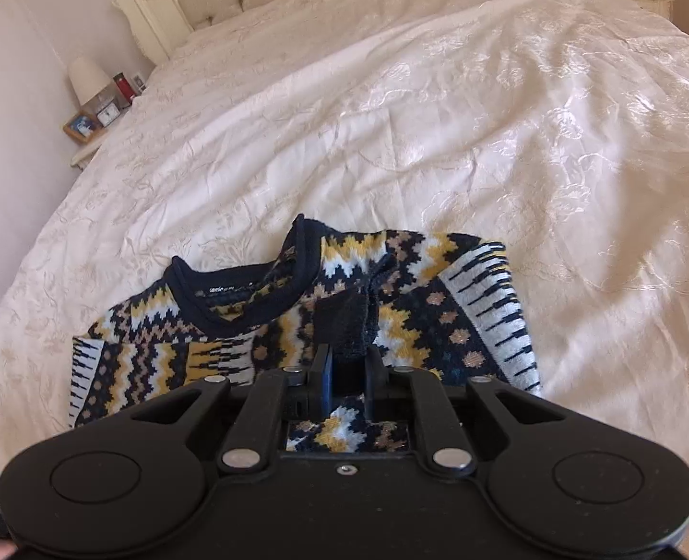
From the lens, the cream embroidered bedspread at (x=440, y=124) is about 14.4 inches away.
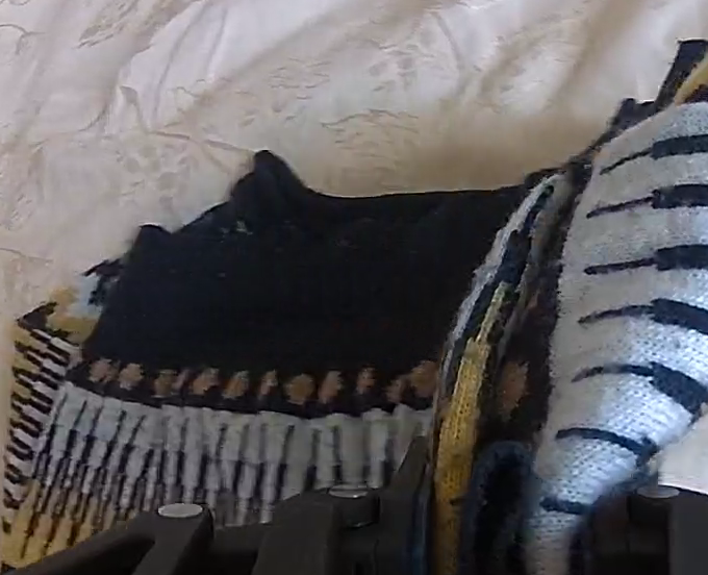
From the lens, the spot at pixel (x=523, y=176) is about 11.7 inches away.
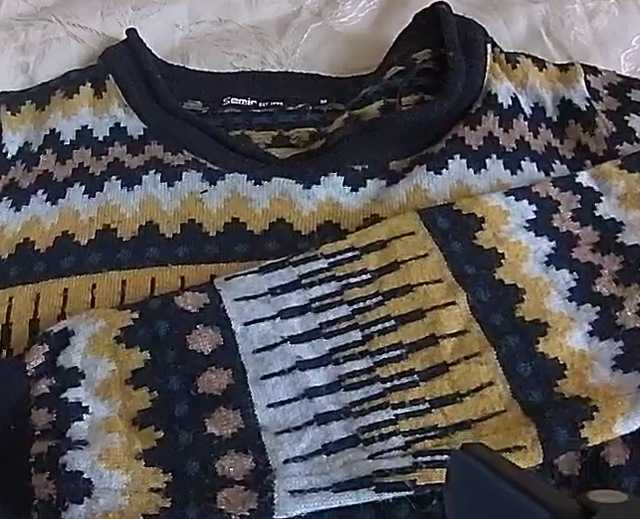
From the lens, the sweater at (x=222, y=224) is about 12.2 inches away.
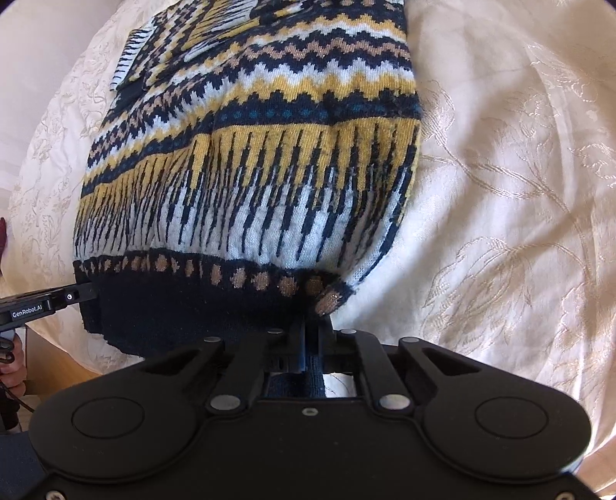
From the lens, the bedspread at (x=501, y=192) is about 4.6 inches away.
